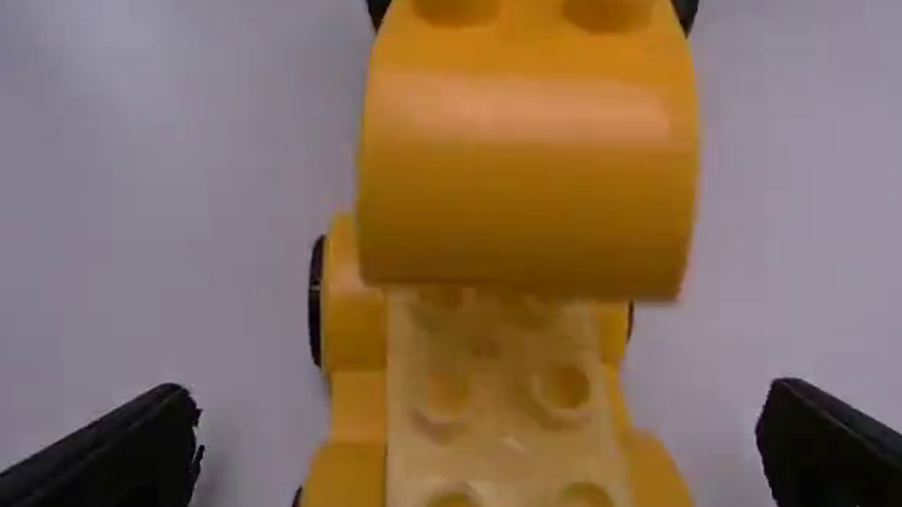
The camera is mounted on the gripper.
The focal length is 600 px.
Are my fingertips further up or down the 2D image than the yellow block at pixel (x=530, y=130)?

down

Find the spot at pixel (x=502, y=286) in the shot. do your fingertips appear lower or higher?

lower

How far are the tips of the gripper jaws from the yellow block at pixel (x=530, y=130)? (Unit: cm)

about 5.7 centimetres

